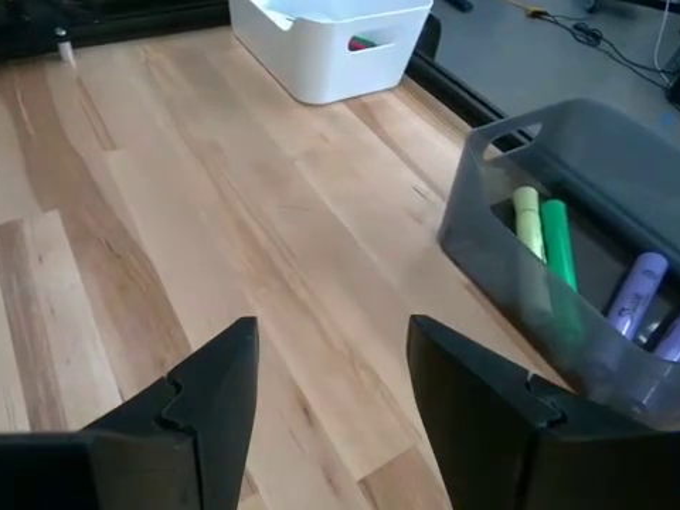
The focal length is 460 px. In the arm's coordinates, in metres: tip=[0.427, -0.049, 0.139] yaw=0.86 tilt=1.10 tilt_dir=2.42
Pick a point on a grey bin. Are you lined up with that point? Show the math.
Grey bin: at (611, 269)
Going straight down, the gripper lands at: (307, 502)
Gap right in the picture ≈ 0.223 m
Gap up in the picture ≈ 0.156 m
Picture right, in the arm's axes = (cos(yaw), sin(yaw)) = (cos(0.86), sin(0.86)) = (0.652, 0.758)
Picture up, in the arm's axes = (-sin(yaw), cos(yaw)) = (-0.758, 0.652)
Move = gap right × picture right + gap up × picture up = 0.223 × (0.652, 0.758) + 0.156 × (-0.758, 0.652) = (0.027, 0.271) m
Goal = tip + move = (0.427, -0.049) + (0.027, 0.271) = (0.454, 0.222) m
Length of the move = √(0.027² + 0.271²) = 0.272 m
Lined up (within 0.02 m)? 0.272 ≥ 0.02, so no
